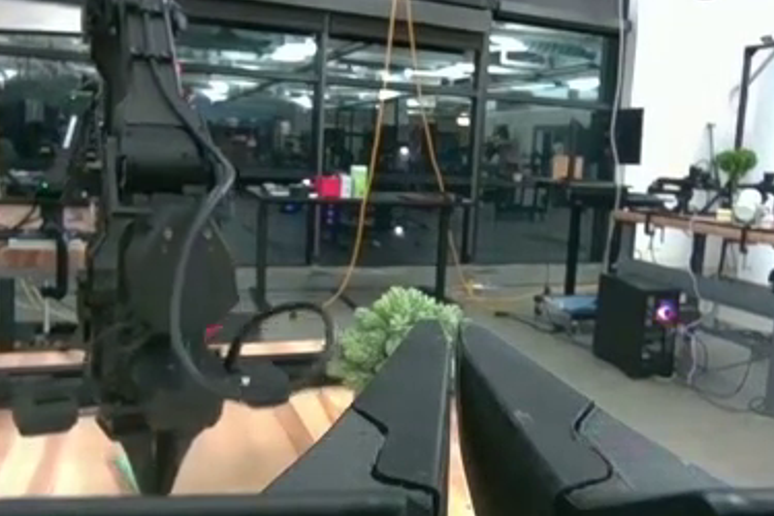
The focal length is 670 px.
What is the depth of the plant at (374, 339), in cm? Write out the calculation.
Physical size ≈ 11.5 cm
Endpoints: (331, 363), (441, 303)
Size in pixels = sqrt((441 - 331)^2 + (363 - 303)^2) = 125 px
Depth = focal length * physical size / size in pixels = 670 * 11.5 / 125 = 61.6 cm
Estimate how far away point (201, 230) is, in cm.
41.6
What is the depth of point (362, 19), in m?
5.041
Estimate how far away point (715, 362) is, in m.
3.648
